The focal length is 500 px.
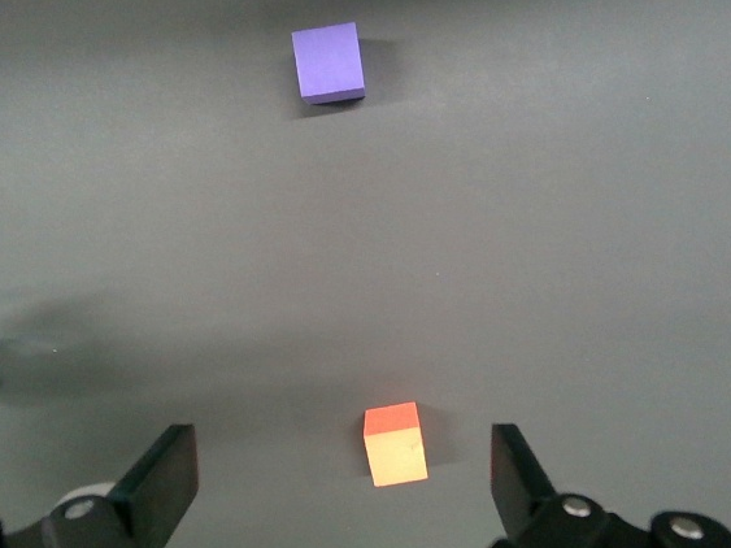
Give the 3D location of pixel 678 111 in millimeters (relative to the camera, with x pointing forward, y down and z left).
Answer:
(518, -171, -329)

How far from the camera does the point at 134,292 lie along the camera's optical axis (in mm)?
579

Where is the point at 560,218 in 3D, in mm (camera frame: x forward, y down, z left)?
(545, -60, -213)

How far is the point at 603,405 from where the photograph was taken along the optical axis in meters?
0.588

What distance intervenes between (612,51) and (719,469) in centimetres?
50.3

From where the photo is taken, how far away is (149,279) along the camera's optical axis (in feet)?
1.886

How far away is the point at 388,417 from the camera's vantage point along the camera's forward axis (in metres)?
0.572

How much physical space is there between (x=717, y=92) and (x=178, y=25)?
56.7 centimetres

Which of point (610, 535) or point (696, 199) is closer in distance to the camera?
point (610, 535)

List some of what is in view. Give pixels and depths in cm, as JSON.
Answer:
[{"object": "purple block", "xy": [329, 61], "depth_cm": 47.1}, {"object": "orange block", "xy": [394, 444], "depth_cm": 54.1}]

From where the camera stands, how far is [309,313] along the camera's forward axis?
57.6cm

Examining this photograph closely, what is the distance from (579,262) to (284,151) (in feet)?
1.136

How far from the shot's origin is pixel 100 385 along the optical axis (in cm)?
60.3

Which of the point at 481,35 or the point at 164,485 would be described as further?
the point at 481,35

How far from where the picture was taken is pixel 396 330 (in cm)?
57.7

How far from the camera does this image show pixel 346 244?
559mm

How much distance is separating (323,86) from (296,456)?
1.399 ft
